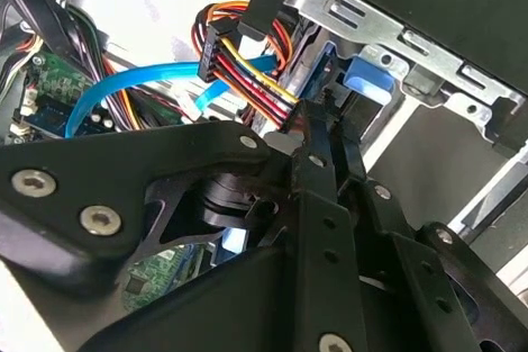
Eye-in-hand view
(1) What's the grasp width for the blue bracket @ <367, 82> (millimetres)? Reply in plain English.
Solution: In reality, the blue bracket @ <367, 82> is 10 mm wide.
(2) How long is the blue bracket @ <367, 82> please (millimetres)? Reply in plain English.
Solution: The estimate for the length of the blue bracket @ <367, 82> is 17 mm.
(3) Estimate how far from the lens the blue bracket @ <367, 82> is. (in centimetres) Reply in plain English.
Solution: The depth of the blue bracket @ <367, 82> is 14.9 cm.
